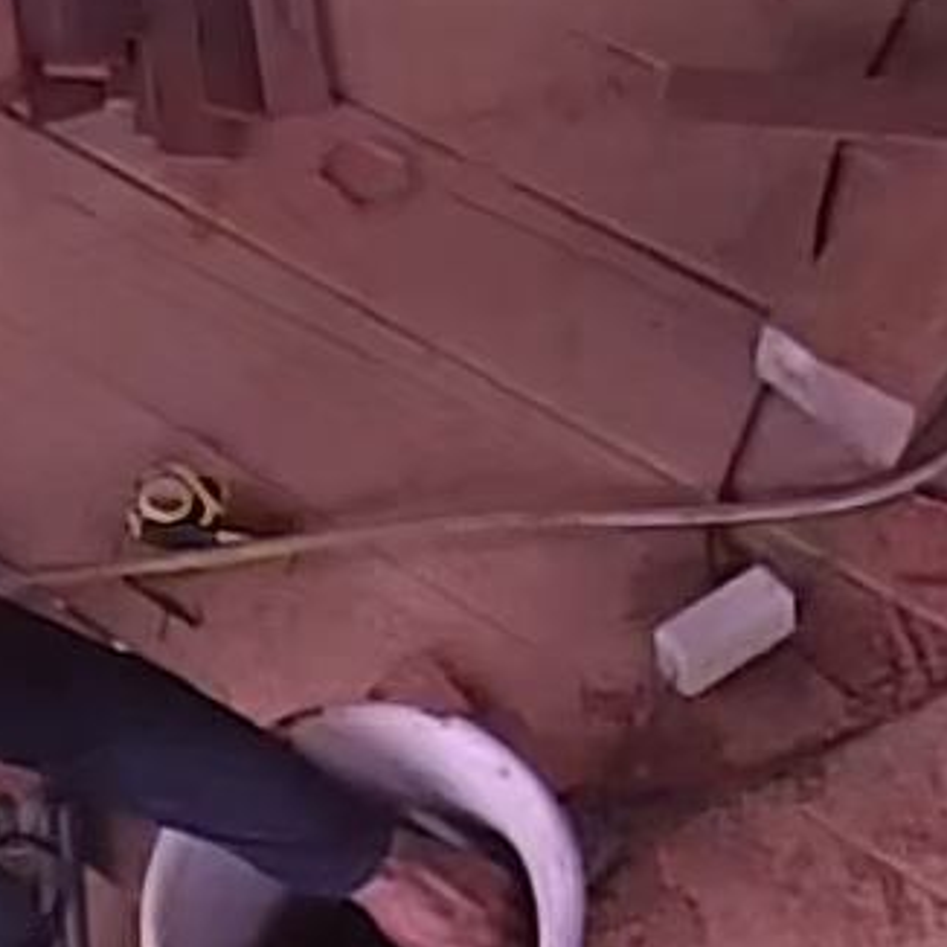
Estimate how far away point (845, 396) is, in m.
1.538
